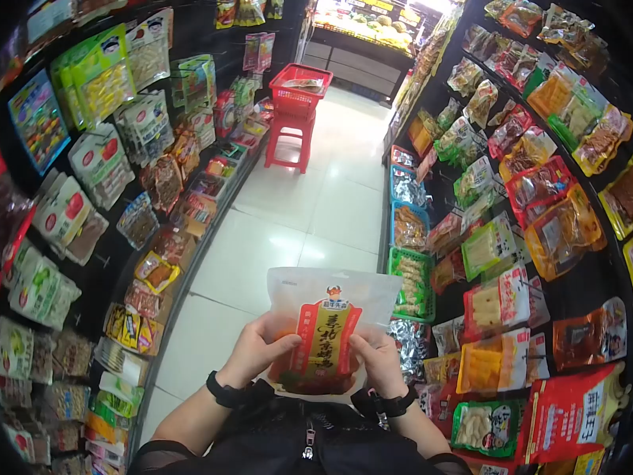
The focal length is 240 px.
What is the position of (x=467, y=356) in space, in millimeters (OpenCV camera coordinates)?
(470, 370, 580)

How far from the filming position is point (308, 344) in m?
0.302

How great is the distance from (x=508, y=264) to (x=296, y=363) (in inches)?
31.18

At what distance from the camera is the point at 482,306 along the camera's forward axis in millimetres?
607

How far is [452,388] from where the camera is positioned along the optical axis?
62.3cm

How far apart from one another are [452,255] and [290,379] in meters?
0.990

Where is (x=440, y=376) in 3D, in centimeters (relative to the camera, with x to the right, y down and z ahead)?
(46.6, 52.4, 71.6)

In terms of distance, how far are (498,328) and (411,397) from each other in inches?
18.11

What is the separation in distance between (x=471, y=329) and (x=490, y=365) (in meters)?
0.163

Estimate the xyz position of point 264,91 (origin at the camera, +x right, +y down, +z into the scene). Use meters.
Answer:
(-0.423, -1.184, 1.688)

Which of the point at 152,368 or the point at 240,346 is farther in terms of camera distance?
the point at 152,368

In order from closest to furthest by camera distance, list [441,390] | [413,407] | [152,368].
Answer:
[413,407], [441,390], [152,368]

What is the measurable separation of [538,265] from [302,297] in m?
0.637

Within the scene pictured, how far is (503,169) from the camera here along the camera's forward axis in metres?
0.643

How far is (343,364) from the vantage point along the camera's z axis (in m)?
0.323

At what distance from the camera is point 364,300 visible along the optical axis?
0.321 meters

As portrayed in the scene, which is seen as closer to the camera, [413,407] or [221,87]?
[413,407]

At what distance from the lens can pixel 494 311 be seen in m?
0.551

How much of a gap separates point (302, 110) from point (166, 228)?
1.008 m

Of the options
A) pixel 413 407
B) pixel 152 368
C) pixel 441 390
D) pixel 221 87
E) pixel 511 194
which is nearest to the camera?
pixel 413 407

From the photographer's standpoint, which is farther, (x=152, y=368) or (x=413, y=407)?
(x=152, y=368)

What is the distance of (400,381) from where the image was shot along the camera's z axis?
0.976 ft

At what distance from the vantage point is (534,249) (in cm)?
46.5
